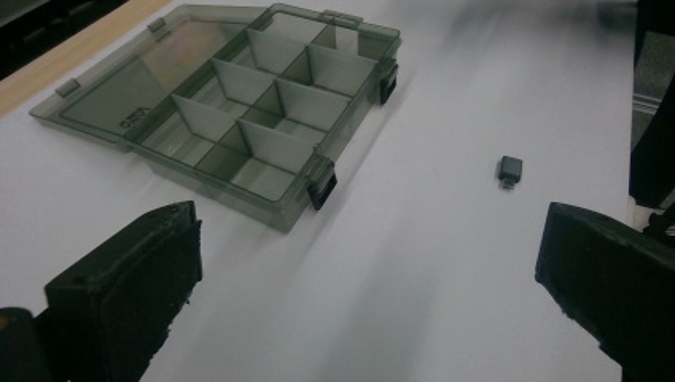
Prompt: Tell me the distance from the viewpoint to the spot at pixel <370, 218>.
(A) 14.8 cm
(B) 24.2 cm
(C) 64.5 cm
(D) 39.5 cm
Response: (B)

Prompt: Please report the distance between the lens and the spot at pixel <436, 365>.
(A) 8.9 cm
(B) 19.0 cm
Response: (B)

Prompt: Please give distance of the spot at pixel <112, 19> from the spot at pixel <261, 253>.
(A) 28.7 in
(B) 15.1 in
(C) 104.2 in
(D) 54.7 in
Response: (B)

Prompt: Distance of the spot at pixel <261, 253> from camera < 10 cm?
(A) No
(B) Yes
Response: (A)

